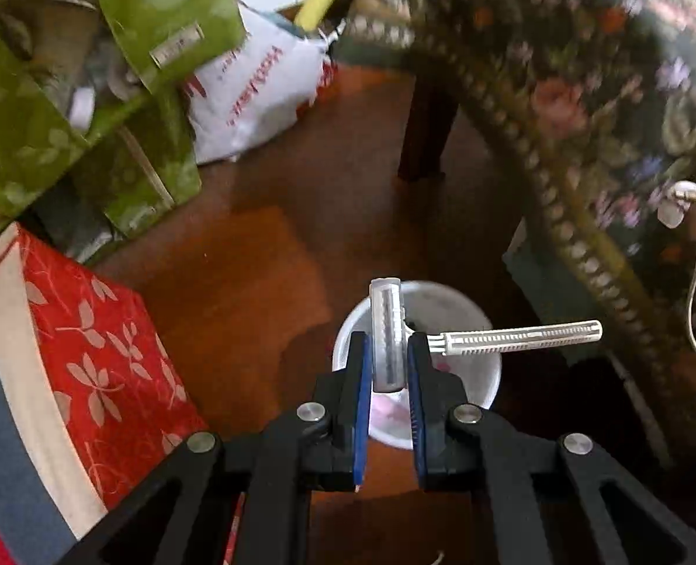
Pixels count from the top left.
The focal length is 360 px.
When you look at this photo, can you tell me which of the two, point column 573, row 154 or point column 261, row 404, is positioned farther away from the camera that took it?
point column 261, row 404
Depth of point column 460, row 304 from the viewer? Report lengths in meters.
0.390
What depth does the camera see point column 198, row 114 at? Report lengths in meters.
0.585
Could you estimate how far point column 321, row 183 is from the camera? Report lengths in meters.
0.655
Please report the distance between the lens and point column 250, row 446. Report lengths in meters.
0.076
